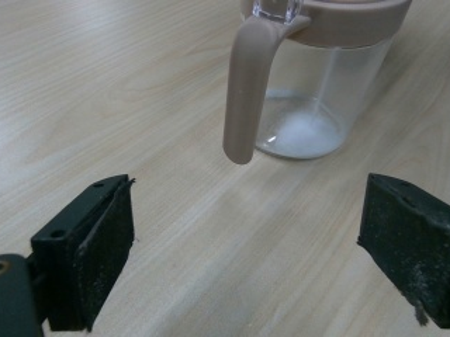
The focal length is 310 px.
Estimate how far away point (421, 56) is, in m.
0.279
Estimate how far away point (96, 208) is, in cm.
7.6
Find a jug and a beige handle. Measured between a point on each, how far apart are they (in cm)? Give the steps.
Jug: pixel (325, 37), depth: about 12.8 cm
Beige handle: pixel (262, 34), depth: about 11.6 cm
Gap in the image plane: about 2.8 cm
Depth gap = 12.8 - 11.6 = 1.2 cm
Straight-line distance = sqrt(gap in the image plane^2 + depth gap^2) = sqrt(2.8^2 + 1.2^2) = 3.0 cm
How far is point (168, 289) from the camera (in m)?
0.140
